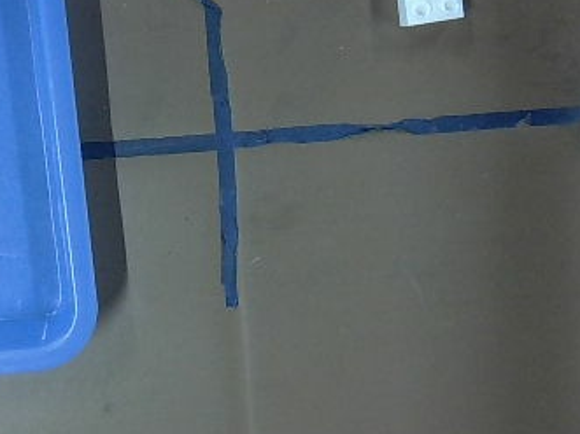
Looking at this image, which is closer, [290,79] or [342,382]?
[290,79]

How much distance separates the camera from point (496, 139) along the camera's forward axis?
493 mm

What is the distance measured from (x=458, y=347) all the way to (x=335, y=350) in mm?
76

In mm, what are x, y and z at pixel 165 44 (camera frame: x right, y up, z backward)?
(-72, 99, -462)

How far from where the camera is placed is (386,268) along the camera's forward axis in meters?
0.50

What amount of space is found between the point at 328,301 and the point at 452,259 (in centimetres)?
8.0

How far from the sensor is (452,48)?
1.573 ft

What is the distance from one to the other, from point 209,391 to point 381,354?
0.356ft

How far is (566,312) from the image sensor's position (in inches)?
20.50

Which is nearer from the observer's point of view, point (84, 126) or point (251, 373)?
point (84, 126)

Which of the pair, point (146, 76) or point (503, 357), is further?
point (503, 357)

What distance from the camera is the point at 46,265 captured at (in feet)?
1.58

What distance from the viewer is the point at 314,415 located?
0.52 meters

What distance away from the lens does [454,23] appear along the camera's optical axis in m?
0.48

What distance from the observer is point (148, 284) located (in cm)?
49.0

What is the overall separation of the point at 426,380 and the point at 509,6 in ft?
0.76

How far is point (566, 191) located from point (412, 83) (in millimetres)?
116

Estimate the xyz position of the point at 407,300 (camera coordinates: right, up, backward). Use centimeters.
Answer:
(7.1, -5.1, -50.9)

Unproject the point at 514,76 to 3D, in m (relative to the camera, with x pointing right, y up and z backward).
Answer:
(0.131, 0.083, -0.487)

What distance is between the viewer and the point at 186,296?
19.45 inches

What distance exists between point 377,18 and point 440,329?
19.4 cm
